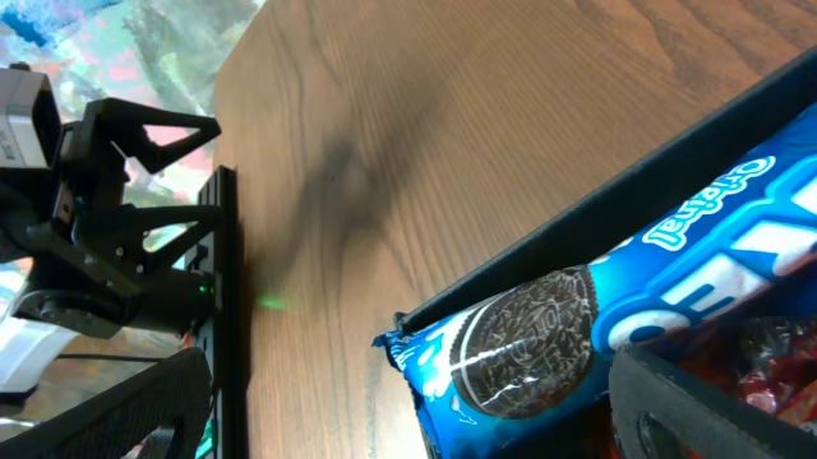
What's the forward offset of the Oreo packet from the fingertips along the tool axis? 16 mm
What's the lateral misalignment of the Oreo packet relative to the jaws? right: 27 mm
